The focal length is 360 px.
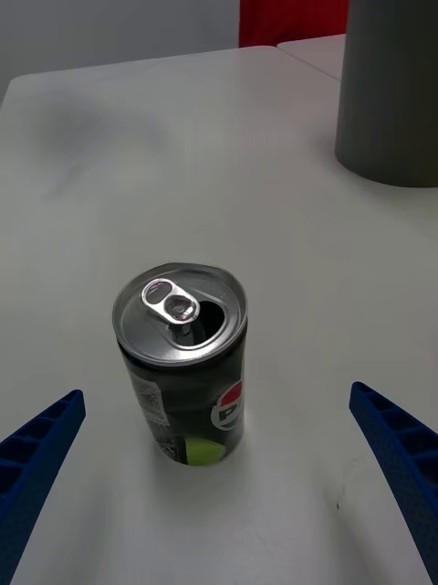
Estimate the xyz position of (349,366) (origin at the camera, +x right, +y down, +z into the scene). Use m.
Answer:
(0.087, 0.046, 0.233)

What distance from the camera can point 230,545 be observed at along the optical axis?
0.539 ft

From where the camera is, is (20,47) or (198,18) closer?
(20,47)

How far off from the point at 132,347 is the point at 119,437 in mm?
100

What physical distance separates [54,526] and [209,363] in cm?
12.5

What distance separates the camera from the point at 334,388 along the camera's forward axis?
0.728 feet

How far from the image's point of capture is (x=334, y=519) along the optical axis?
0.171 meters

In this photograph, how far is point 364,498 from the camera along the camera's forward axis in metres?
0.178

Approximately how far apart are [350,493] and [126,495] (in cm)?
11.4

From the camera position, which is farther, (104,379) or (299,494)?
(104,379)

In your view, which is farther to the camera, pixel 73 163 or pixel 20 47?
pixel 20 47

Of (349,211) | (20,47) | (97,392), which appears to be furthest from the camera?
(20,47)

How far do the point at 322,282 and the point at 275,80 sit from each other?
0.530m

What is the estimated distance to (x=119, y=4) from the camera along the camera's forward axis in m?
1.181

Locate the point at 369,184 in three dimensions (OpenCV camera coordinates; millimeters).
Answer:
(171, -123, 396)

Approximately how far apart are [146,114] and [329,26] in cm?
76.8

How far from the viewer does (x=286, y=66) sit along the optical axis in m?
0.716

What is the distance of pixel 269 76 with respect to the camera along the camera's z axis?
2.217 ft

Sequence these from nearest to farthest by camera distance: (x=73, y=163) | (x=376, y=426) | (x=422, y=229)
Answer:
(x=376, y=426)
(x=422, y=229)
(x=73, y=163)

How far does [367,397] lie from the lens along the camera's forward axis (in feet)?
0.433

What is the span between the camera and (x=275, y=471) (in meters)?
0.188

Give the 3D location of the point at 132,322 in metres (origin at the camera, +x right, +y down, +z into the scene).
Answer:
(-0.031, 0.010, 0.134)
